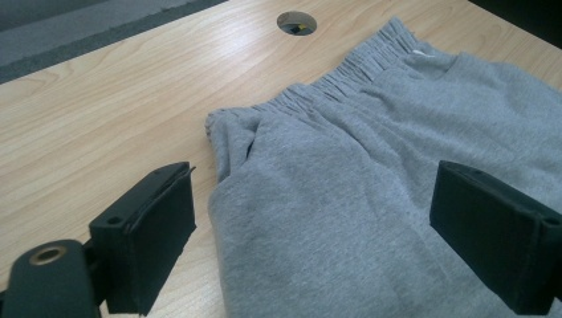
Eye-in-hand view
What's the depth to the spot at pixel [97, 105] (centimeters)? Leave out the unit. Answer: 25.8
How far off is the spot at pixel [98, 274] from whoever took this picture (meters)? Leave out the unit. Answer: 0.061
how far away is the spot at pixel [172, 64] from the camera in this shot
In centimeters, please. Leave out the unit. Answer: 29.4
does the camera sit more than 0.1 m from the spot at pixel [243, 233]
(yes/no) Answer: Yes
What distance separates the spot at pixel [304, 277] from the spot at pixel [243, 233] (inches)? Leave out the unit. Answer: 1.7
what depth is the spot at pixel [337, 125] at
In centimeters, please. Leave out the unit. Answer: 23.8
